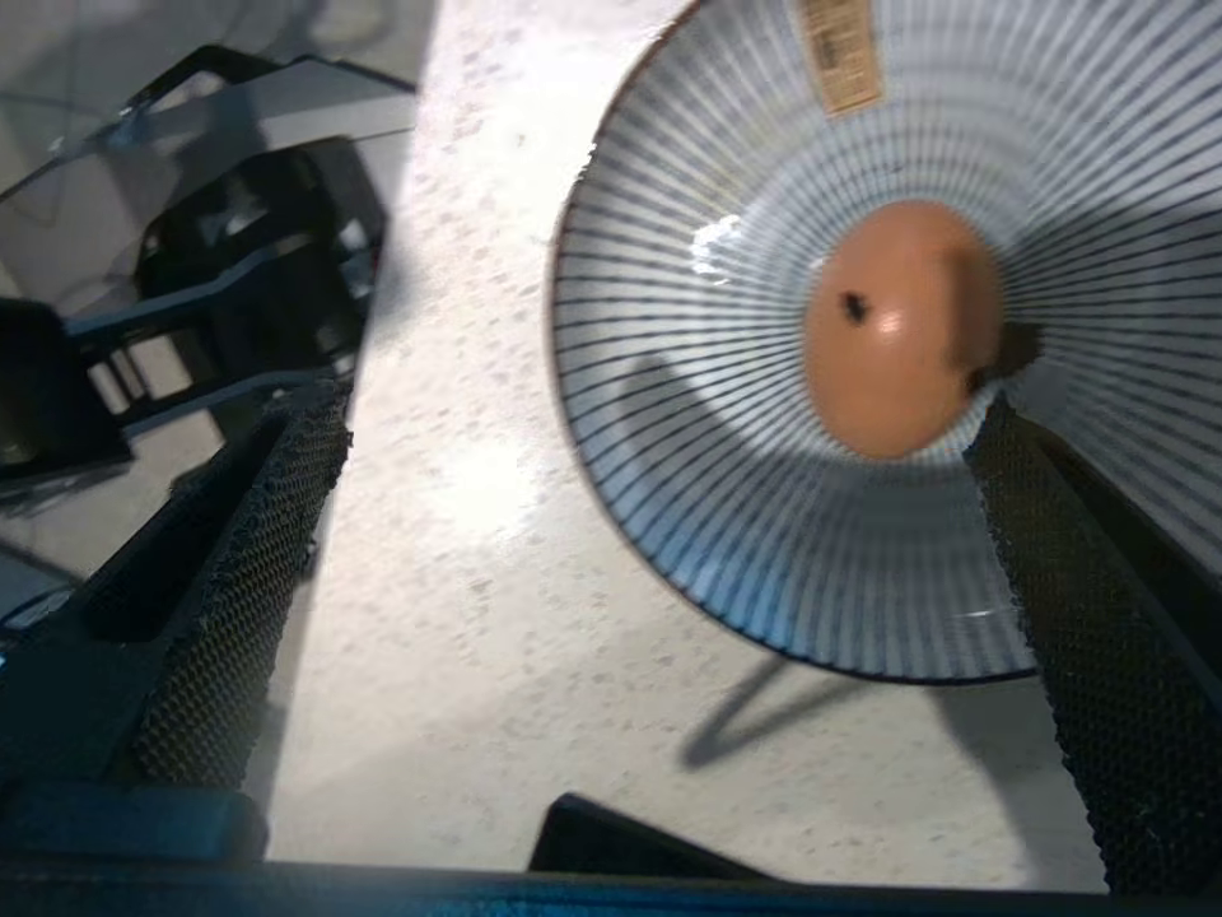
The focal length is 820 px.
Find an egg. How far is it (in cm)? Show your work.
Pixel: (900, 326)
Opposite edges: (827, 431), (972, 226)
Apparent span = √((972 − 827)² + (431 − 226)²) = 251 px
Physical span ≈ 5.2 cm
Depth = focal length × physical span / apparent span = 820 × 5.2 / 251 = 17.0 cm
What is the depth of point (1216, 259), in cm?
17.7
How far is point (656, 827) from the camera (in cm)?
27.7
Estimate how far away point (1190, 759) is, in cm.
7.5
